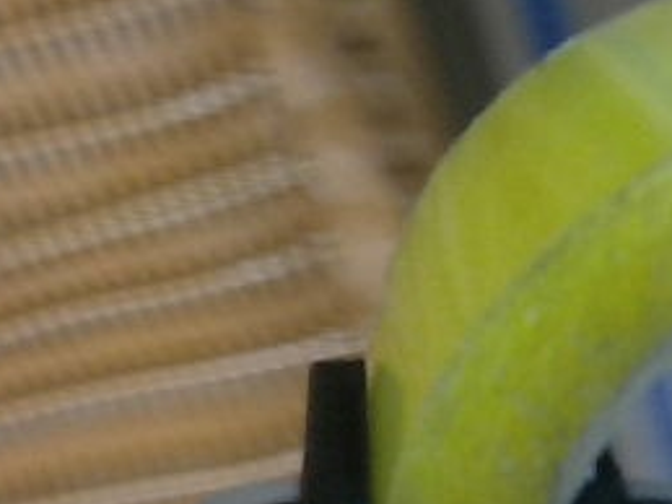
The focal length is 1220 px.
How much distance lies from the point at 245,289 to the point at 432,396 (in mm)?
176

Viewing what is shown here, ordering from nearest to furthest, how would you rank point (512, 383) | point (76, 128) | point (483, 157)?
point (512, 383) → point (483, 157) → point (76, 128)

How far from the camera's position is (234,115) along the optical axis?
10.81 inches

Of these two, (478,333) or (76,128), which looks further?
(76,128)

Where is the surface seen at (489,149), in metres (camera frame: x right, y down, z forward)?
(0.017, -0.012, 0.137)

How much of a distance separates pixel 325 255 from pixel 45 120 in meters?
0.072

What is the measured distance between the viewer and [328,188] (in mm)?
239

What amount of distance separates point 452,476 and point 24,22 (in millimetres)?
195

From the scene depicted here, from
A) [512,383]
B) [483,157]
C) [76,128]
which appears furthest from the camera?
[76,128]

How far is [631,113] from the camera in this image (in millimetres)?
114

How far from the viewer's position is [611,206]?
4.03 inches

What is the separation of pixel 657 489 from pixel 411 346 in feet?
0.097

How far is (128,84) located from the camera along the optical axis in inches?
10.84

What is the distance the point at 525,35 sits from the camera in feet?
0.870

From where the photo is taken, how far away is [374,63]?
229mm

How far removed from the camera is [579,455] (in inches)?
4.35

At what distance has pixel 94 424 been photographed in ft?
0.985

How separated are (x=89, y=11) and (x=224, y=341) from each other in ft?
0.271

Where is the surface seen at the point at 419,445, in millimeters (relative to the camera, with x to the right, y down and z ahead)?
(8, 18, 113)

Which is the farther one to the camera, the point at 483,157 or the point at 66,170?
the point at 66,170

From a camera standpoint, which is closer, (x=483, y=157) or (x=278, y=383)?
(x=483, y=157)

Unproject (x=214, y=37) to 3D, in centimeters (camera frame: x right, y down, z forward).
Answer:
(-2.7, -4.8, 27.0)
